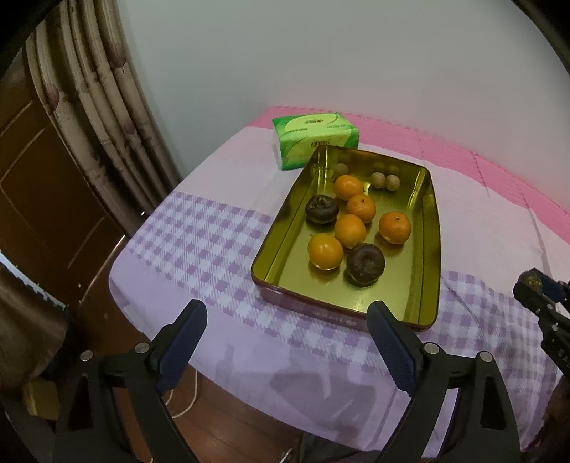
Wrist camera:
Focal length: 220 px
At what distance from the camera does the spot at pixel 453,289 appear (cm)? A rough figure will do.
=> 20 cm
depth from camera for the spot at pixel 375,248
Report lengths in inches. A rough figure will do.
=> 9 in
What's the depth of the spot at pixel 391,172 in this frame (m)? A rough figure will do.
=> 0.30 m
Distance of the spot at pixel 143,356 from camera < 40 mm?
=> nope
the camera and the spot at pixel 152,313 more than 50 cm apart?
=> nope
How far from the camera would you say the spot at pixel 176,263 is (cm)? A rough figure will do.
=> 27 cm
